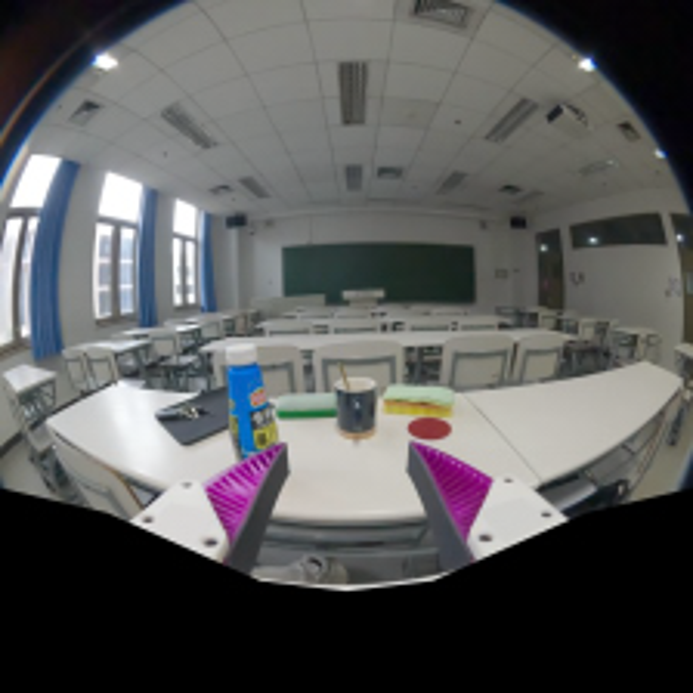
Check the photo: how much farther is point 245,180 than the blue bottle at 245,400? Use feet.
10.7 ft.
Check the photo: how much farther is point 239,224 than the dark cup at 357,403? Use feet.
15.7 ft.
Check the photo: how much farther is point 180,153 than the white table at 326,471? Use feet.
6.1 ft.
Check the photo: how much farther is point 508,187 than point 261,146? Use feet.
3.5 ft.
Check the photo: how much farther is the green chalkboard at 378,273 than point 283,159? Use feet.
8.9 ft.
